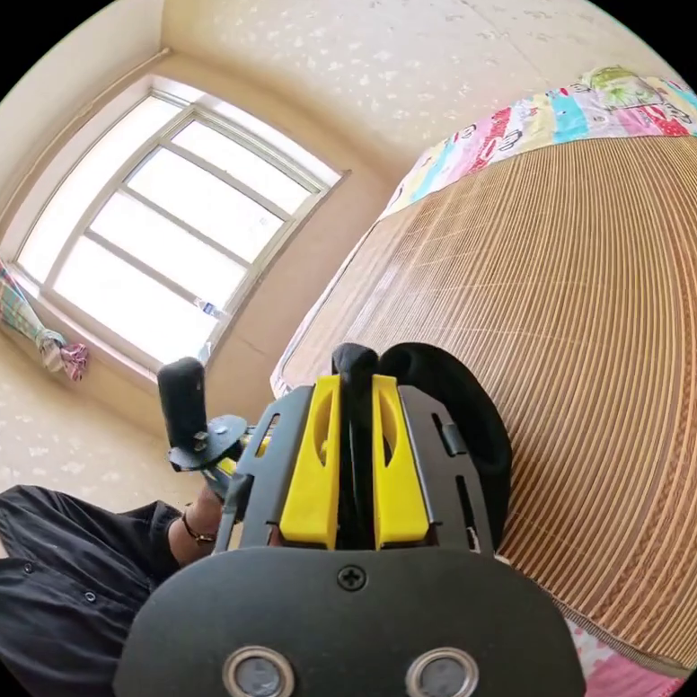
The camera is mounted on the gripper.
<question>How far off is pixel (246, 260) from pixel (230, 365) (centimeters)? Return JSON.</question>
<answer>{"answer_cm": 74.3}</answer>
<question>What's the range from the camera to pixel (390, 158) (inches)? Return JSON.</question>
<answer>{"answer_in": 63.5}</answer>
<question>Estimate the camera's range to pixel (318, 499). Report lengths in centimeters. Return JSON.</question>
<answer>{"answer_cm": 6.1}</answer>
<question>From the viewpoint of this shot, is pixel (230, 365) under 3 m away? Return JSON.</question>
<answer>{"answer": true}</answer>
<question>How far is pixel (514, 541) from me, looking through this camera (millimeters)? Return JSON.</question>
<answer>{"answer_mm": 158}</answer>
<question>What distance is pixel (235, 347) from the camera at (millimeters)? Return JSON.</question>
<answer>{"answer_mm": 1521}</answer>
